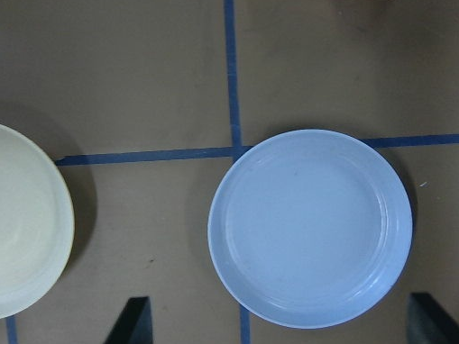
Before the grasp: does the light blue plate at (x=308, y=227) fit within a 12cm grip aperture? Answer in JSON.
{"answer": false}
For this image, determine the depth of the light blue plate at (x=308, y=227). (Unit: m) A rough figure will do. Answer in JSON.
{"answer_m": 0.43}
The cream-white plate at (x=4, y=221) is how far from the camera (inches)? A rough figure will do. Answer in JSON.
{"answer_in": 17}
